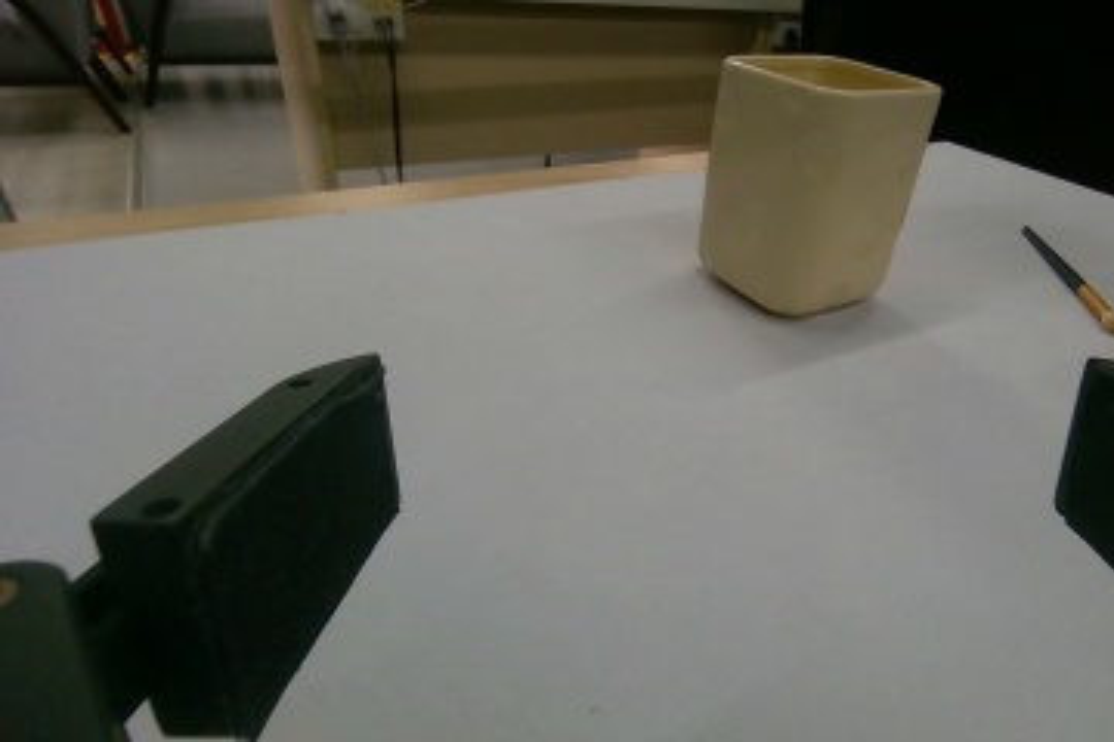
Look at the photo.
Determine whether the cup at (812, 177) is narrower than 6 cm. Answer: nope
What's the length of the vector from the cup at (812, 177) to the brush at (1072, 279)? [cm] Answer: 22.1 cm
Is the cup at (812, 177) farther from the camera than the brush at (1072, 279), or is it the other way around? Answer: the brush
